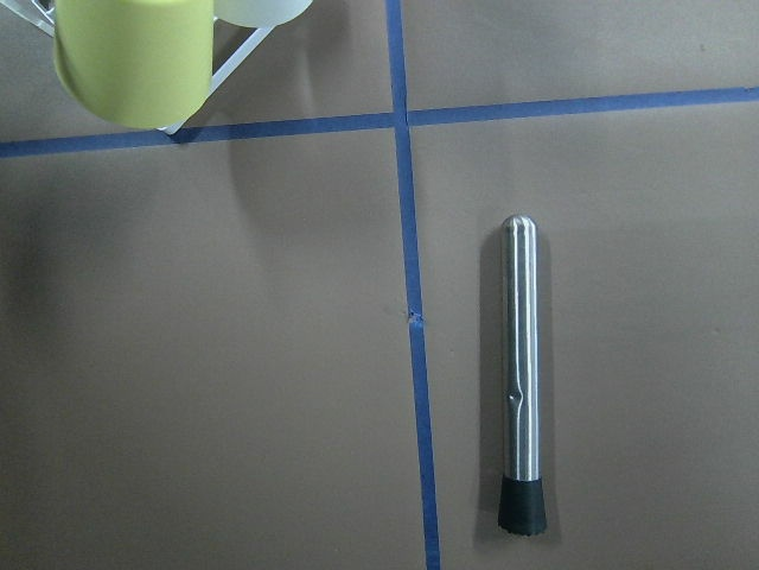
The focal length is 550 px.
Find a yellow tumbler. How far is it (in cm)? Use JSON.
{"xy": [133, 58], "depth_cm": 24.0}
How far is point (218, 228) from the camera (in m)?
0.370
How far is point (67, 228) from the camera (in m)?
0.368
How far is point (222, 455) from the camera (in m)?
0.379
